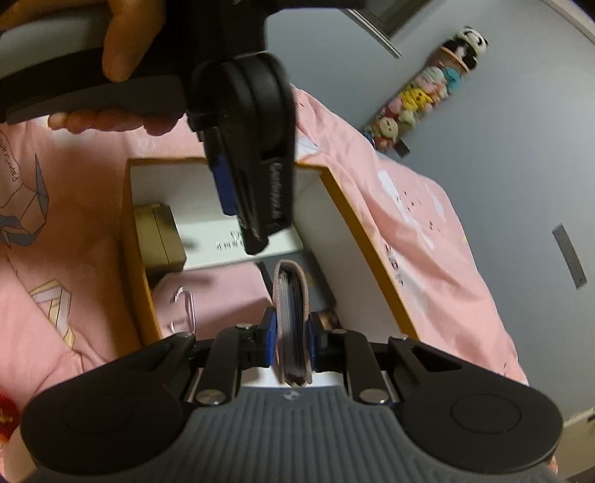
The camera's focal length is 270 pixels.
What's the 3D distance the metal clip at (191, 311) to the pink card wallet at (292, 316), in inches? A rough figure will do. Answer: 4 in.
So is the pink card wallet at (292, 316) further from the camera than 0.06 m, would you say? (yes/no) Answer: Yes.
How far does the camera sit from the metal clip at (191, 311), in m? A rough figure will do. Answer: 0.21 m.
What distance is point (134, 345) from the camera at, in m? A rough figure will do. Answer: 0.20 m.
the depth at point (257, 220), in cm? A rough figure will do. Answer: 12 cm.
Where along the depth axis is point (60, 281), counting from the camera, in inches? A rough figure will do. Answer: 7 in.
